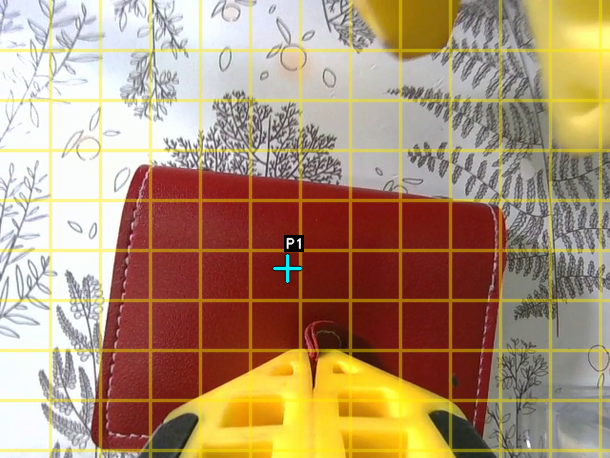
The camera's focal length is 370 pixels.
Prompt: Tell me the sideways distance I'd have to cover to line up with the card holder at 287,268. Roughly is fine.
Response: 6 millimeters left or so.

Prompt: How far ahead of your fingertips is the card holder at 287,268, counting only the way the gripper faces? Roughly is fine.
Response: Roughly 15 millimeters.

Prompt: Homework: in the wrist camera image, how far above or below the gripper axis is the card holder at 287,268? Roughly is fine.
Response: Should be 21 millimeters up.

